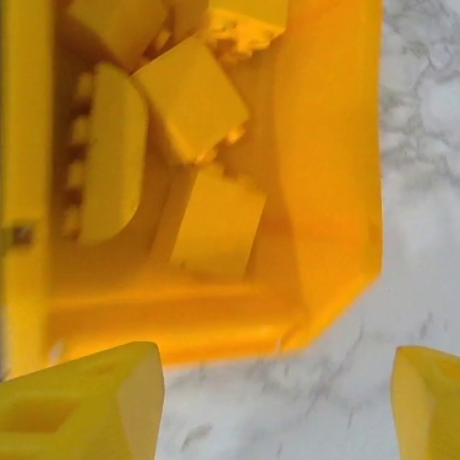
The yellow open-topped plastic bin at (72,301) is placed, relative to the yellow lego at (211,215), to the left in this shot.
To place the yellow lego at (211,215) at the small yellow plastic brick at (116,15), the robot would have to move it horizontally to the left in the image.
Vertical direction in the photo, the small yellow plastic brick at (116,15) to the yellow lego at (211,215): down.
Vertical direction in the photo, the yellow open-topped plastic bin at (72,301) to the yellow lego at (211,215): up.
